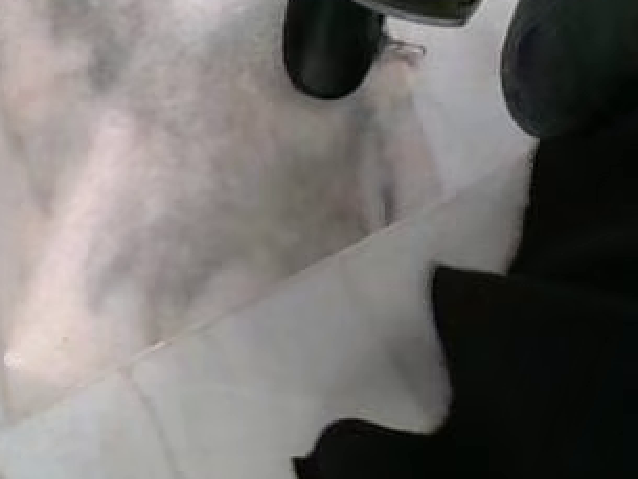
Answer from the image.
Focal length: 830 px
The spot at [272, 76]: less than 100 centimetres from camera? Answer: Yes
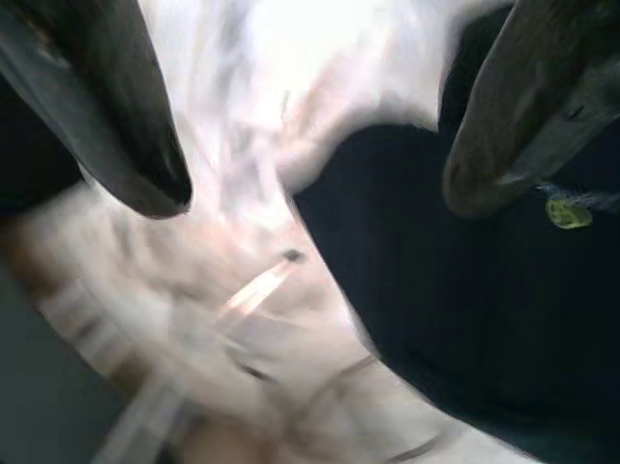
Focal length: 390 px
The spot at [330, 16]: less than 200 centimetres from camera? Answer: Yes
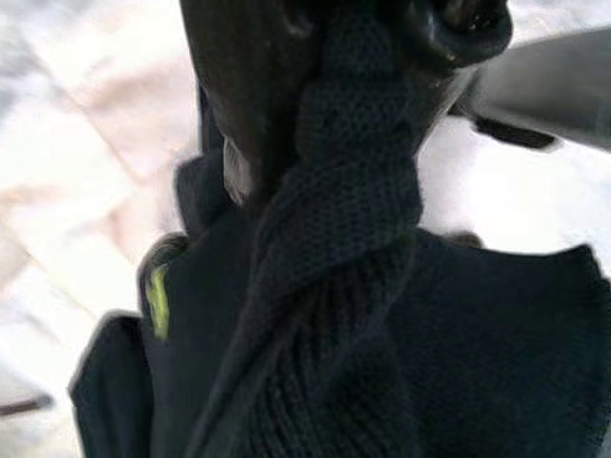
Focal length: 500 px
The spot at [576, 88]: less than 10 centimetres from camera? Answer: No
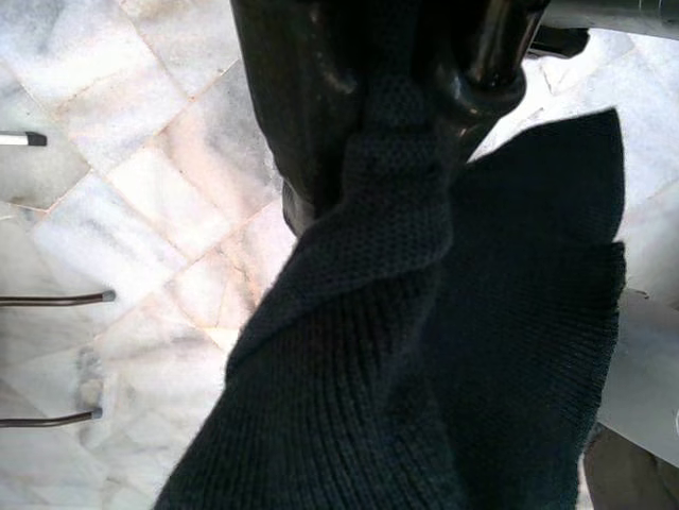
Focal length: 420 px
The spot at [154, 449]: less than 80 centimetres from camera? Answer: No
